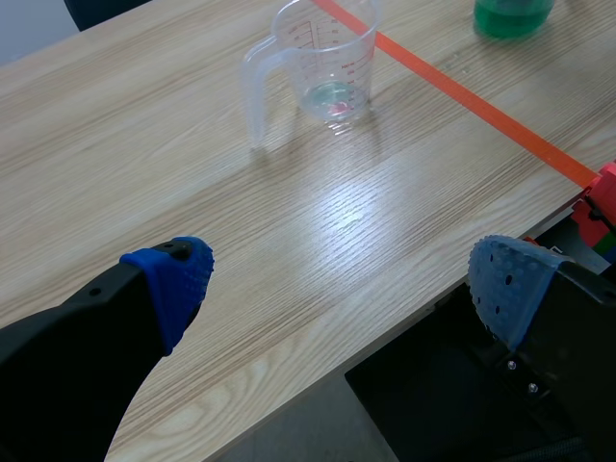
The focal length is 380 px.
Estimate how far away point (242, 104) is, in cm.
40.8
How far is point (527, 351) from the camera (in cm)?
9.5
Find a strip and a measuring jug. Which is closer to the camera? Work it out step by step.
Strip: pixel (505, 124), depth ≈ 34.2 cm
Measuring jug: pixel (325, 60), depth ≈ 30.6 cm
Comparison: 30.6 < 34.2
Closer: measuring jug
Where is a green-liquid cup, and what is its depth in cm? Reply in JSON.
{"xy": [499, 18], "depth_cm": 38.9}
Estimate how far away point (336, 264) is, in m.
0.294
